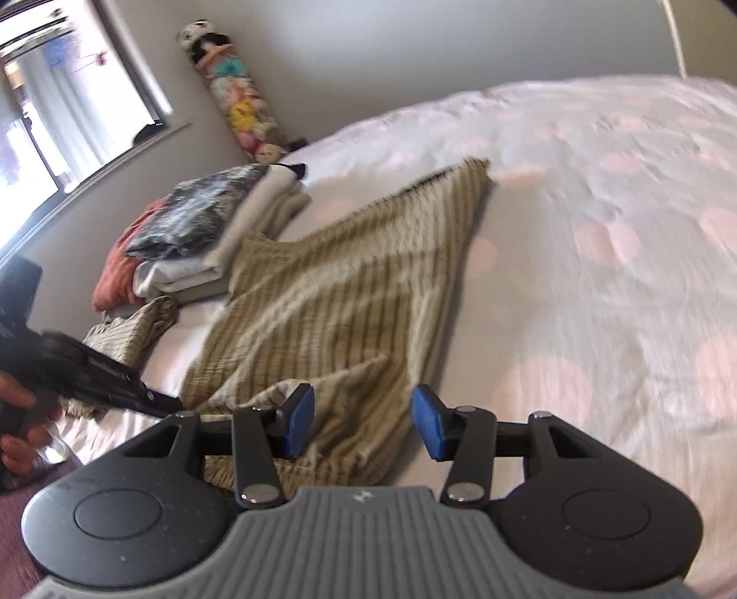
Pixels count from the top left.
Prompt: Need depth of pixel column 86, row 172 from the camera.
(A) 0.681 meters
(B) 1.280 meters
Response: (B)

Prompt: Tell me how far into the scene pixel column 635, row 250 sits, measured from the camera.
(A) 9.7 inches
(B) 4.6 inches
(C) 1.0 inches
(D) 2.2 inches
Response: (A)

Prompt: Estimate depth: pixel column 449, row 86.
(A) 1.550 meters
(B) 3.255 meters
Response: (A)

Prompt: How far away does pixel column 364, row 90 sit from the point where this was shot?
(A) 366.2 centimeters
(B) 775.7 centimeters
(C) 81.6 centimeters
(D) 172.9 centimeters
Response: (D)

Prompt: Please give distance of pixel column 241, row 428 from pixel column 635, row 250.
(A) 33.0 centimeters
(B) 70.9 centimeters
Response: (A)

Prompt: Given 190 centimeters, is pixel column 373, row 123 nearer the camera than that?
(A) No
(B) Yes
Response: (B)

